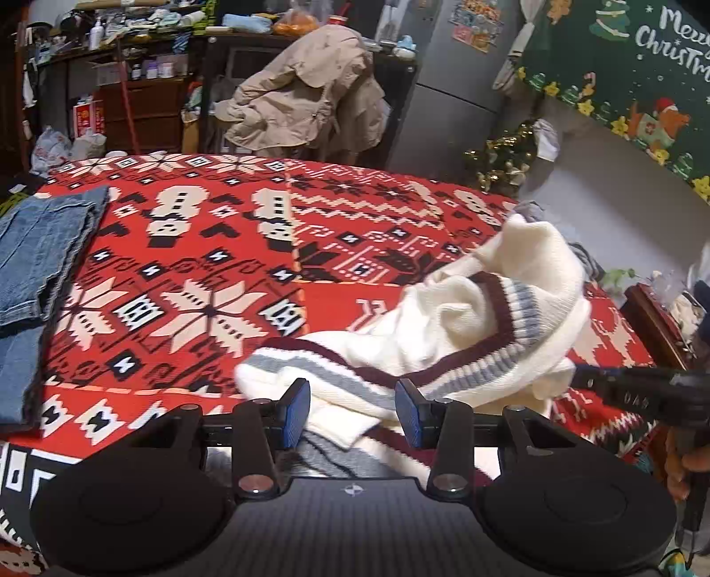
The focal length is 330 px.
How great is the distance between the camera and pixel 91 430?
15.4 centimetres

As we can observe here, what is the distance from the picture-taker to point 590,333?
0.38 m

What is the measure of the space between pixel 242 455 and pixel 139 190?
43.5cm

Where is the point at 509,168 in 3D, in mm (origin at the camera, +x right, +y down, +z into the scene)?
(729, -665, 1330)

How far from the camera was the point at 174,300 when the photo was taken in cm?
25.0

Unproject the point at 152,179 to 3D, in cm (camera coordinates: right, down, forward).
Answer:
(-28.6, -18.6, 38.0)

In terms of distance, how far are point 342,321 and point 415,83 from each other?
1.49 metres

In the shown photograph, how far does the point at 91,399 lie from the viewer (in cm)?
16.8

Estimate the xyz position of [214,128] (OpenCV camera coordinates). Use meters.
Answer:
(-0.686, -0.890, 1.341)

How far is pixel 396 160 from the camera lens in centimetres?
157.5

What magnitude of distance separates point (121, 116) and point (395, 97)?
4.614 ft

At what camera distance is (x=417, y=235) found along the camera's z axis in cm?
42.6

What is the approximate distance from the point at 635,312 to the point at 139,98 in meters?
2.11

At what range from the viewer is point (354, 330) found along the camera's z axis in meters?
0.28

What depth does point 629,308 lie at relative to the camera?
61.1cm

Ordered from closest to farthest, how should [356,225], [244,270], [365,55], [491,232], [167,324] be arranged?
[167,324] → [244,270] → [356,225] → [491,232] → [365,55]

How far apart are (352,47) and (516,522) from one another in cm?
109.7

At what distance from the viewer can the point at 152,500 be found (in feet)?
0.15

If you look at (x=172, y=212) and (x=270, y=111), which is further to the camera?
(x=270, y=111)

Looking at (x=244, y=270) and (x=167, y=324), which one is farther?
(x=244, y=270)

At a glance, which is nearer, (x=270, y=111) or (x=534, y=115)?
(x=270, y=111)

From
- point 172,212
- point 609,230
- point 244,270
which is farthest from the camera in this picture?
point 609,230

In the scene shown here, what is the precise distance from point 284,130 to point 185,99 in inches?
35.65
